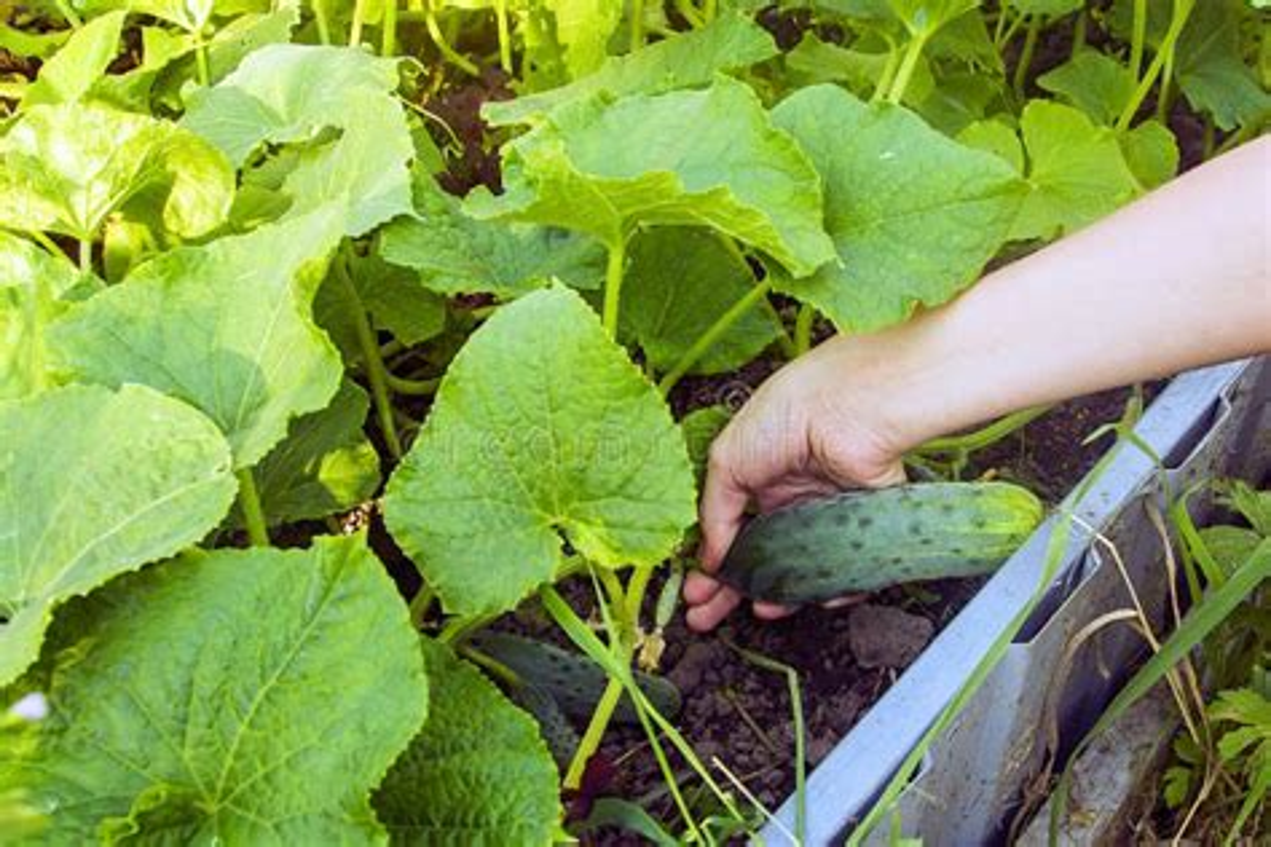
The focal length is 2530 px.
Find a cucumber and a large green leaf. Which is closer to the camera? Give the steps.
Cucumber: pixel (880, 540), depth ≈ 111.7 cm
Large green leaf: pixel (666, 172), depth ≈ 96.5 cm
Comparison: 96.5 < 111.7
Closer: large green leaf
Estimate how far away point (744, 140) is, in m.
1.04
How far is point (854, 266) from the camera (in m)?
1.06
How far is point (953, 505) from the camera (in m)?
1.12
